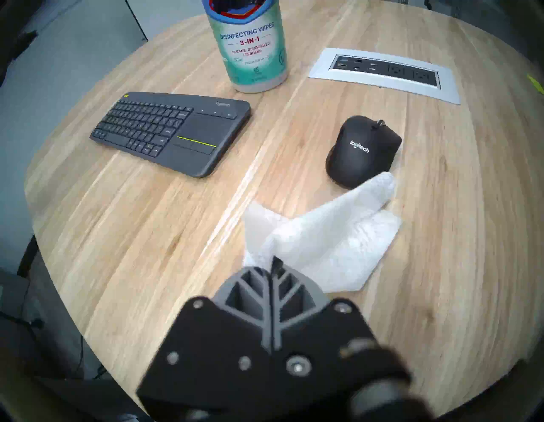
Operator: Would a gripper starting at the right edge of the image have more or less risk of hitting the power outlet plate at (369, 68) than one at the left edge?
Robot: More
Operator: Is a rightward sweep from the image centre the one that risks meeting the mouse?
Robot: Yes
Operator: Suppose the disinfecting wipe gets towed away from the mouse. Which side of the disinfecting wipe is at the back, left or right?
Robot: Right
